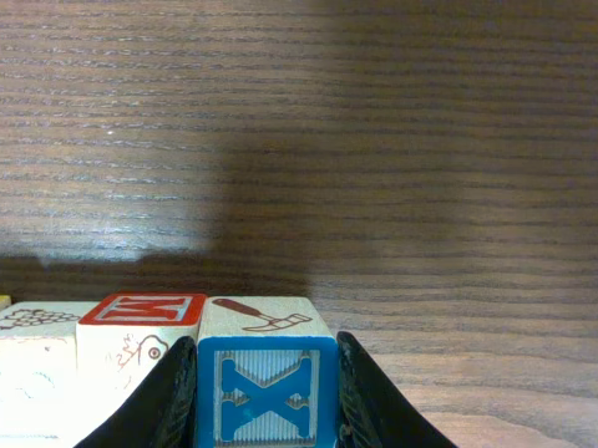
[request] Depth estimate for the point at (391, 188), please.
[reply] Roughly 13.0 cm.
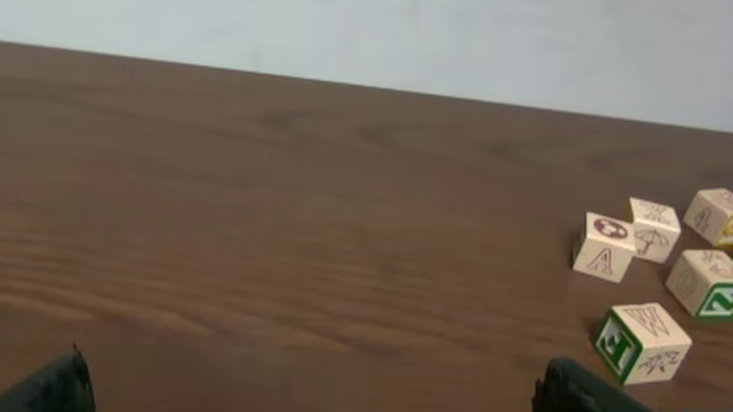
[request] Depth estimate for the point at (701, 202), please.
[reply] Roughly 47.2 cm.
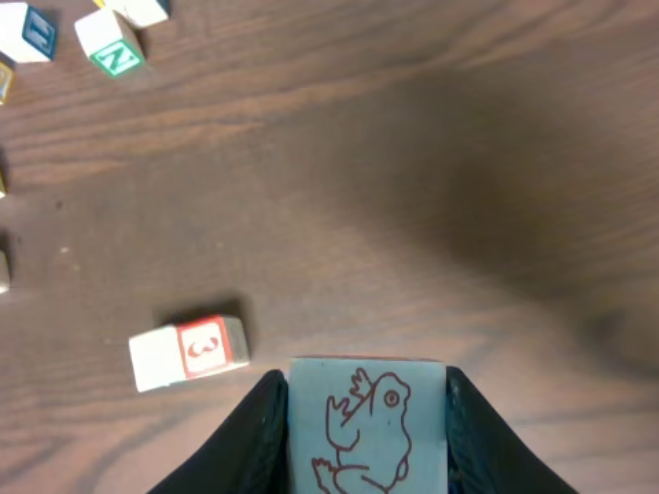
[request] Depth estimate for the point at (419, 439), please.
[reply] Roughly 8.0 cm.
